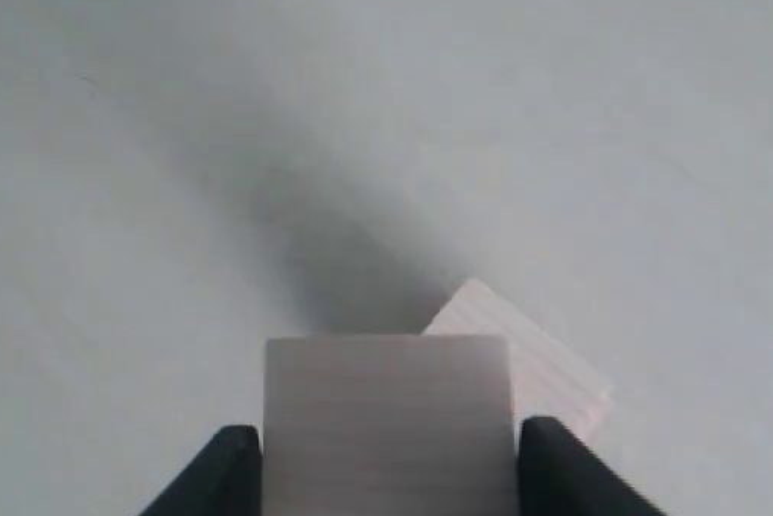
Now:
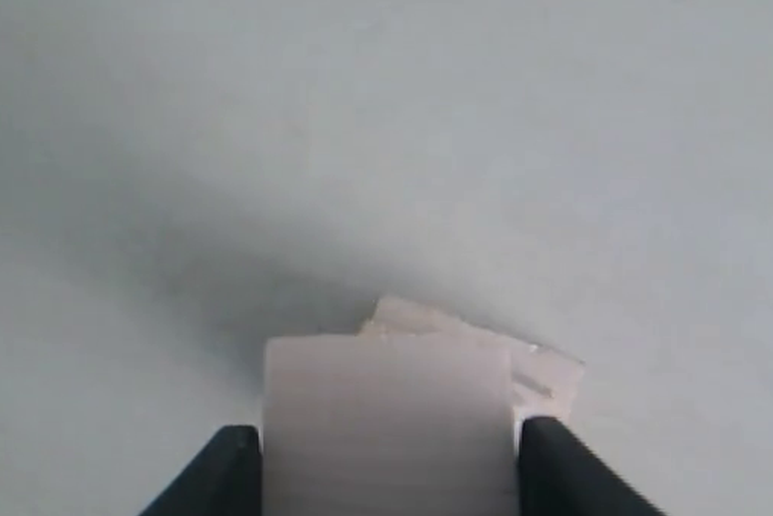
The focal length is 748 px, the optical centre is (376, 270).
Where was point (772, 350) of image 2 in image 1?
[750, 457]
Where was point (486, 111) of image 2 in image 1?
[589, 166]
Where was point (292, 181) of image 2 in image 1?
[401, 157]
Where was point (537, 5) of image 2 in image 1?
[668, 96]
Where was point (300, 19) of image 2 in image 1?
[462, 24]
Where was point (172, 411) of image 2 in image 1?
[218, 308]
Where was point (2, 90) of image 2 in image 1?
out of view
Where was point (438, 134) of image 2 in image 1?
[542, 168]
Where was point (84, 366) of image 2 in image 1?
[155, 238]
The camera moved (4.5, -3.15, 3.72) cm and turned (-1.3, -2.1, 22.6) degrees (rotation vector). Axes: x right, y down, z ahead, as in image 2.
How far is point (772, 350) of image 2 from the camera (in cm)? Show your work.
Same point in image 1: (750, 457)
Lens distortion: small
Corrected for the turn = (750, 457) rotated by (1.3, 2.1, -22.6) degrees = (824, 277)
Parallax in y = 277 − 350 = -73 px
Pixels from centre = 277 − 270 = 7 px
Depth = (focal length × move down − pixels from centre × move ahead) ÷ parallax = (748 × (-3.15) − 7 × 3.72) ÷ (-73) = (-2356.2 − 26.04) ÷ (-73) = -2382.24 ÷ (-73) = 32.6 cm
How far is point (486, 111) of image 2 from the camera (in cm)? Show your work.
Same point in image 1: (589, 166)
Lens distortion: small
Corrected for the turn = (589, 166) rotated by (1.3, 2.1, -22.6) degrees = (559, 67)
Parallax in x = 559 − 486 = 73 px
Pixels from centre = 559 − 376 = 183 px
Depth = (focal length × move right − pixels from centre × move ahead) ÷ parallax = (748 × 4.5 − 183 × 3.72) ÷ 73 = (3366 − 680.76) ÷ 73 = 2685.24 ÷ 73 = 36.8 cm
